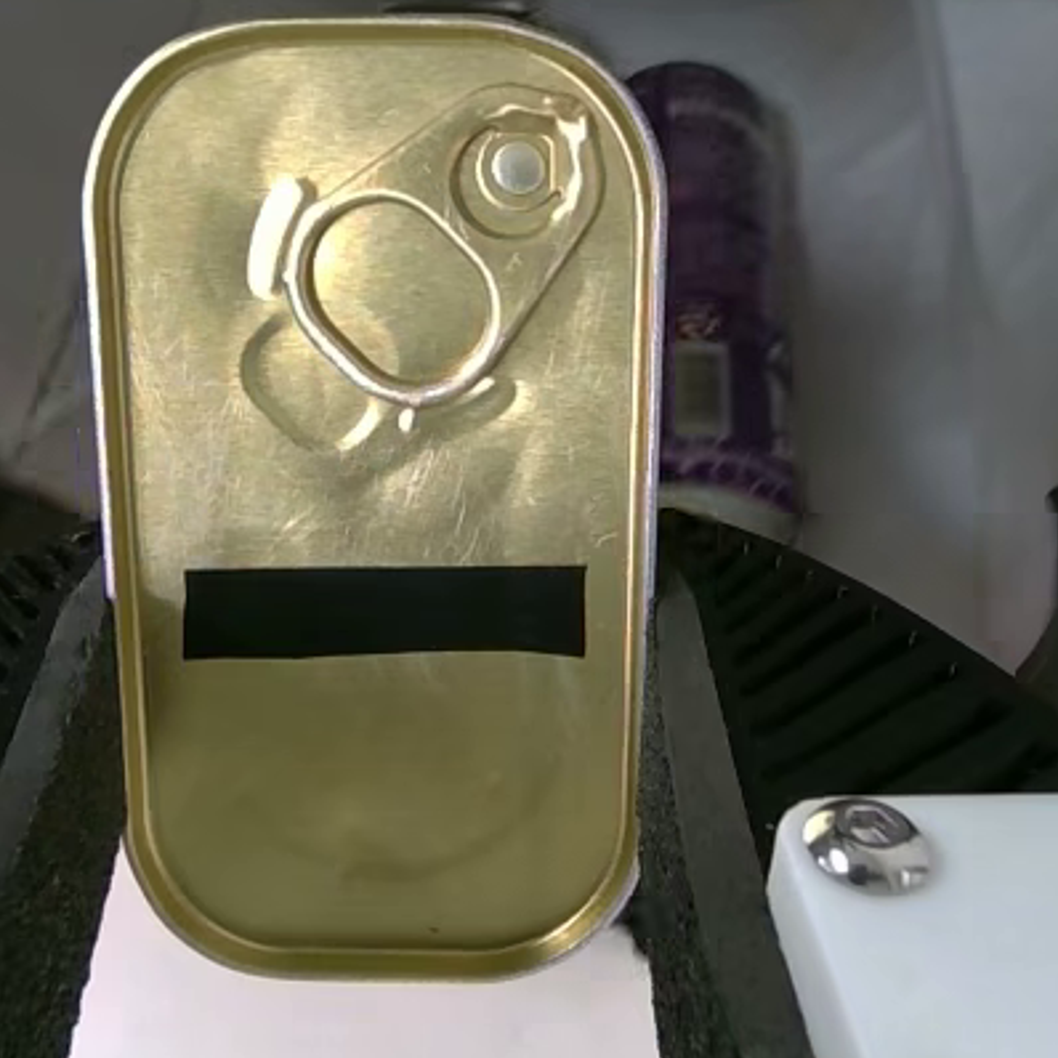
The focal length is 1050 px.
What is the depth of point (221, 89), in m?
0.09
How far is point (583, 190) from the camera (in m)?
0.09
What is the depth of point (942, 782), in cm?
7.5
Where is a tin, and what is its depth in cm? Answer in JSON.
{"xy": [384, 780], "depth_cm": 10.3}
